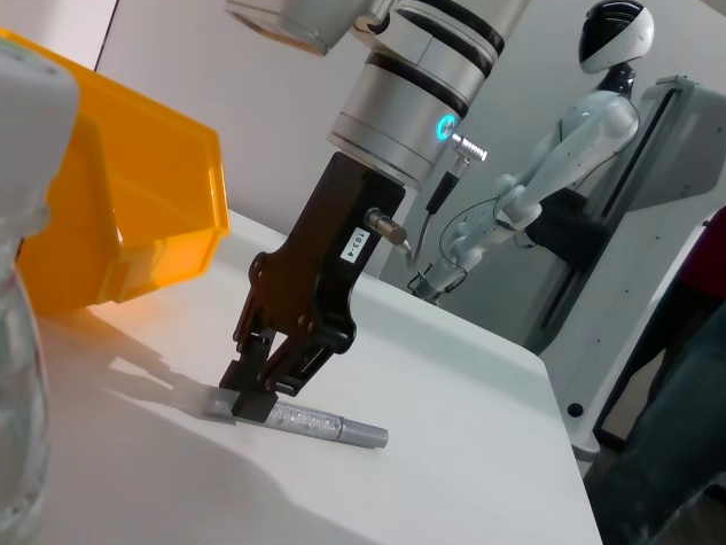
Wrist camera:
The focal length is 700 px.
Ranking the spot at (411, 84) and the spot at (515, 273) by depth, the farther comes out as the spot at (515, 273).
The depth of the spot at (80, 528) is 10.5 in.
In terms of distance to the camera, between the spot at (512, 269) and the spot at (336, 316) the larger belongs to the spot at (512, 269).
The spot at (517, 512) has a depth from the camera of 16.8 in.
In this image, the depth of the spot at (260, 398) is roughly 14.9 in.
